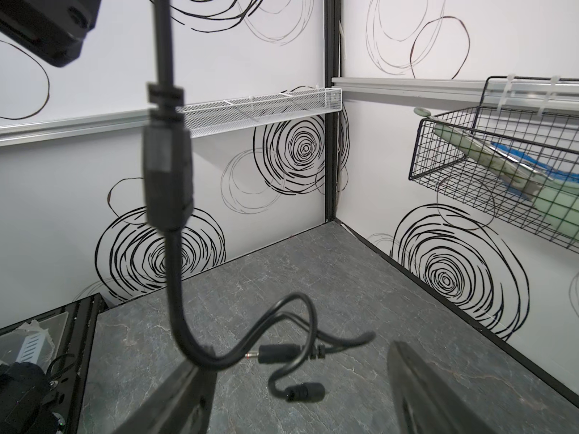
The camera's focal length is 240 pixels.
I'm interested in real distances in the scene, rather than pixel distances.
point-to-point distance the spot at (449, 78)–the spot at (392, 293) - 17.6 inches
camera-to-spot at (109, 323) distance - 22.8 inches
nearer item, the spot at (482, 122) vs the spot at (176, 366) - the spot at (482, 122)
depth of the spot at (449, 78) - 17.8 inches
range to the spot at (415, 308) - 21.2 inches
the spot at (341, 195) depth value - 34.3 inches
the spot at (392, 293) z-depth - 22.7 inches
